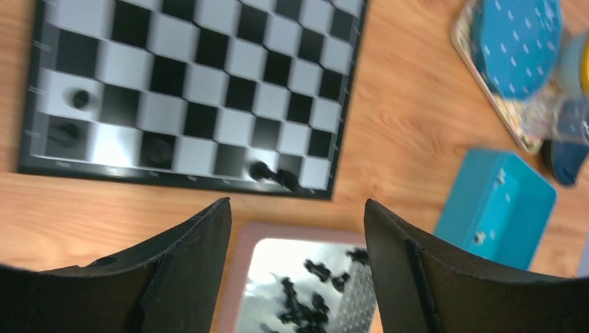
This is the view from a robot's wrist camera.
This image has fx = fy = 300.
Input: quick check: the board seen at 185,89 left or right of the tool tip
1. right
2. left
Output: 2.
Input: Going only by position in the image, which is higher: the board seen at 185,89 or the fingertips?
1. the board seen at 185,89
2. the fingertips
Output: 1.
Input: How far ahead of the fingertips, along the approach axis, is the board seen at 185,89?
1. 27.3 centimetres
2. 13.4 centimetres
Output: 2.
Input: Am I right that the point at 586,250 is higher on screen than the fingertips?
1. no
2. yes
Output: 1.
